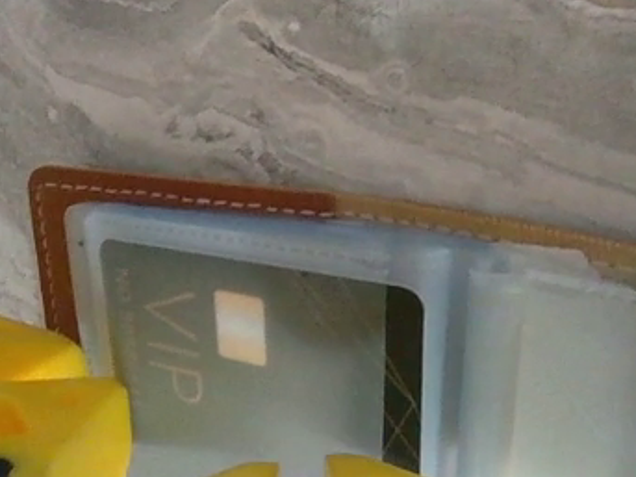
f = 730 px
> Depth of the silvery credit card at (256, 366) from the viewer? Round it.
11cm
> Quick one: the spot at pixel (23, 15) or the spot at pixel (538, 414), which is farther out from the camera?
the spot at pixel (23, 15)
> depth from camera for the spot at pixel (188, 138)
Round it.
12cm
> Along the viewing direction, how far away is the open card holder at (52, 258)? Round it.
13cm
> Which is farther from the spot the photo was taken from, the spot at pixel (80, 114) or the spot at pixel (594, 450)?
the spot at pixel (80, 114)
